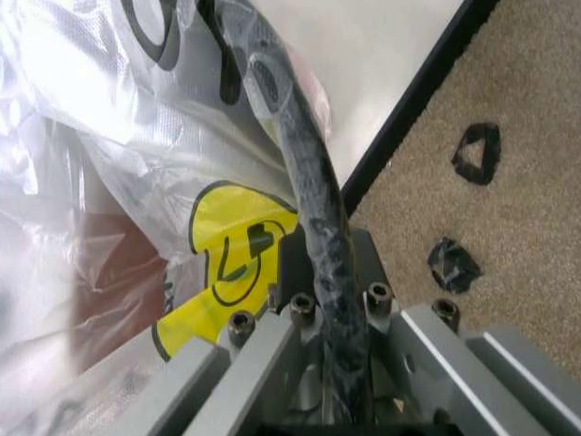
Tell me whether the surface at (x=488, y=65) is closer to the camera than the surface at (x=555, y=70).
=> No
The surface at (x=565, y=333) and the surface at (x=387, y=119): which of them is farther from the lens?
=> The surface at (x=387, y=119)
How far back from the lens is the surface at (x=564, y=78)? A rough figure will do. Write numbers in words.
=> Thirty-six centimetres
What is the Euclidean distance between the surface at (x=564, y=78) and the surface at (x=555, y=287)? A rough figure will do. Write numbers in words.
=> Eighteen centimetres
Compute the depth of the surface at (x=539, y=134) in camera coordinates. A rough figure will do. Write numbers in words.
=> Thirty-seven centimetres
